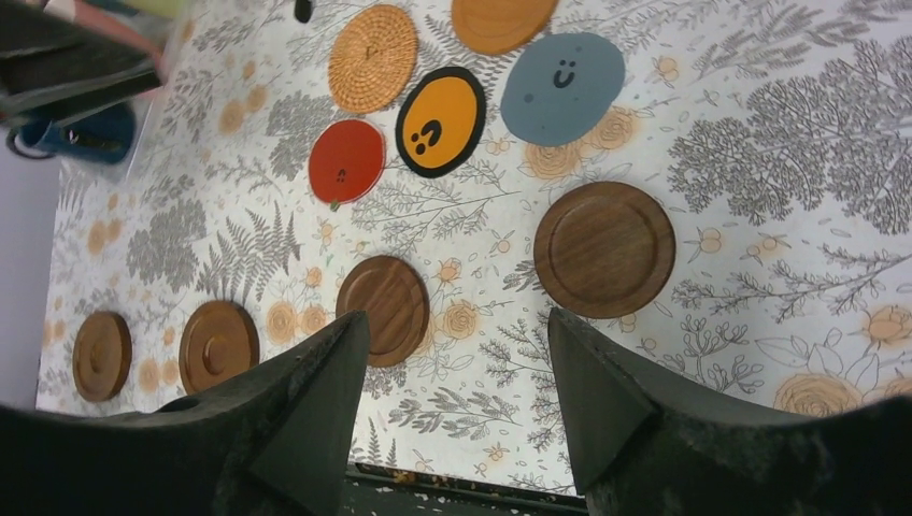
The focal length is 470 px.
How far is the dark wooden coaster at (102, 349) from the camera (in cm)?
56.1
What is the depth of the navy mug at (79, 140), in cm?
58.9
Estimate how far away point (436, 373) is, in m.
0.355
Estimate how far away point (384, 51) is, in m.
0.405
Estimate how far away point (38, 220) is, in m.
0.708
